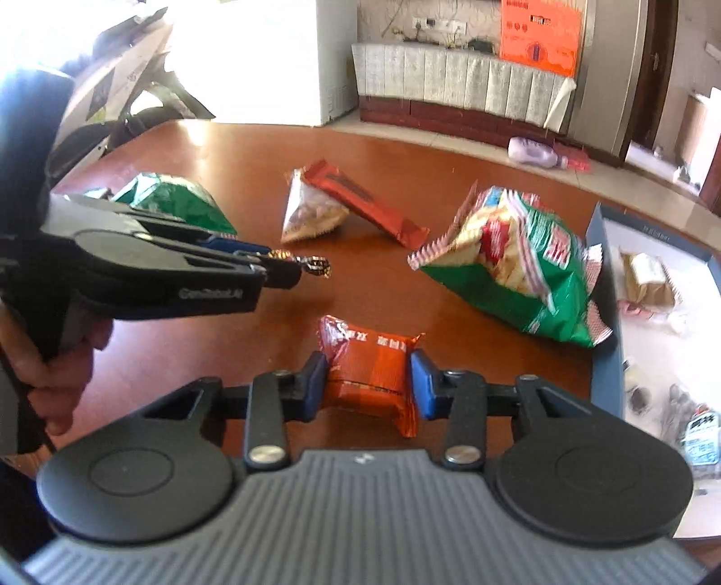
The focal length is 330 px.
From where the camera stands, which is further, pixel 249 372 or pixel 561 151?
pixel 561 151

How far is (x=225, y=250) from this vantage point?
195 mm

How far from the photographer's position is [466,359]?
0.197 meters

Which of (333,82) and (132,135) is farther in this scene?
(333,82)

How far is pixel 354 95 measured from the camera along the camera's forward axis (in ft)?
6.614

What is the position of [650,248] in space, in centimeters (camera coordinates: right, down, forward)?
(29.7, -2.7, 25.4)

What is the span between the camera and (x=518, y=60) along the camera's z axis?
1.303 metres

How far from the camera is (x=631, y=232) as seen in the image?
0.261 m

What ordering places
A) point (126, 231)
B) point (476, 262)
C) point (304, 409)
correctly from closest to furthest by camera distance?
point (304, 409) < point (126, 231) < point (476, 262)

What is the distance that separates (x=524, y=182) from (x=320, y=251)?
0.276 meters

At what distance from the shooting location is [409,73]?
1.577 metres

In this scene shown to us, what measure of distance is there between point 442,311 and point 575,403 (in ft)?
0.527

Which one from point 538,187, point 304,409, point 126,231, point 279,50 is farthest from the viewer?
point 279,50

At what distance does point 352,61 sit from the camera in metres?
1.836

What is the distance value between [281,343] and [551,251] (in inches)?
6.94

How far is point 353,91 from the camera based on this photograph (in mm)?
1998

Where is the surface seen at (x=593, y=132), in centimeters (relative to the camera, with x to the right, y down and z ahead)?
(142.0, -88.9, 159.4)

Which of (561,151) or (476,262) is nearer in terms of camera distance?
(476,262)

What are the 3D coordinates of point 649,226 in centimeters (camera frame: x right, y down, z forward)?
(28.7, -4.8, 24.6)

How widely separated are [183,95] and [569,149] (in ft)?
6.650

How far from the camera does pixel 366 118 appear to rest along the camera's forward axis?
188.8cm

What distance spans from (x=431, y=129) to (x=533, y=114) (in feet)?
1.955

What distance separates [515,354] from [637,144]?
348.0cm
